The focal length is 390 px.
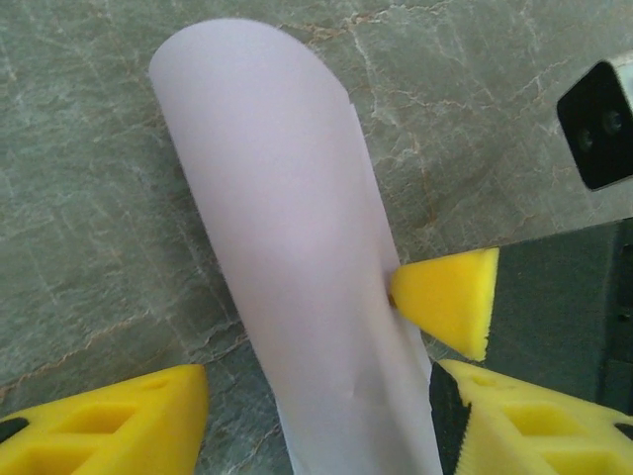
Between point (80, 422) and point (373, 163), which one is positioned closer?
point (80, 422)

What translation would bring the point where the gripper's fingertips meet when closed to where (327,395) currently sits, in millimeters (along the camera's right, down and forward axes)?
(3, 10, 16)

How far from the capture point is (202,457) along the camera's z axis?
0.354 feet

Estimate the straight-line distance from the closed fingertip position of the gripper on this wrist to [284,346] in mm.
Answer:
16

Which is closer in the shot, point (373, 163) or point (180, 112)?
point (180, 112)

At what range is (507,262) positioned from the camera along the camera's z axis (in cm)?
11.4

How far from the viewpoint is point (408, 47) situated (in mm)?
182

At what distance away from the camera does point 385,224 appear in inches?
6.04

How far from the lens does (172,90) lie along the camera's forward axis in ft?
0.314

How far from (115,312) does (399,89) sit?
144 millimetres

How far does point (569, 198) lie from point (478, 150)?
0.080 m

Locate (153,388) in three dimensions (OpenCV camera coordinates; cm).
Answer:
(-3.3, 3.1, 8.0)

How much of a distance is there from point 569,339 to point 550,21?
246 mm

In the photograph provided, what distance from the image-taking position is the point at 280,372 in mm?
109

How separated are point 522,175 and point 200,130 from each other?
7.16 inches

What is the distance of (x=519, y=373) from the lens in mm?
110

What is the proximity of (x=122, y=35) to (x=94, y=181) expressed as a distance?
0.156 feet

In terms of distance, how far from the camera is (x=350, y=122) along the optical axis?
0.147m

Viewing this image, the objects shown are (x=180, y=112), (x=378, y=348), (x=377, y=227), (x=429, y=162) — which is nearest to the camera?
(x=180, y=112)

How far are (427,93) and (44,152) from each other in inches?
6.13

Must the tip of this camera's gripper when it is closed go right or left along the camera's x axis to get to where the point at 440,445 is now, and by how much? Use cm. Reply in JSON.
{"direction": "right", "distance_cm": 2.8}

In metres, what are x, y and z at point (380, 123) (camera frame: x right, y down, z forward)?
(0.029, -0.049, 0.164)

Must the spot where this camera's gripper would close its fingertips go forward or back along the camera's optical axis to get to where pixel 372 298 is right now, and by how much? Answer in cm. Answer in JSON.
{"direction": "forward", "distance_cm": 3.4}

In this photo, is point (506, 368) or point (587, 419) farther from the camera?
point (506, 368)

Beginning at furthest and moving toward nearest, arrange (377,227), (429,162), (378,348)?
(429,162) > (377,227) > (378,348)

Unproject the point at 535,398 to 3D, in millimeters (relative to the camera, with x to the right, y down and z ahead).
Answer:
(41, 29, 70)

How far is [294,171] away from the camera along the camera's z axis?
0.316ft
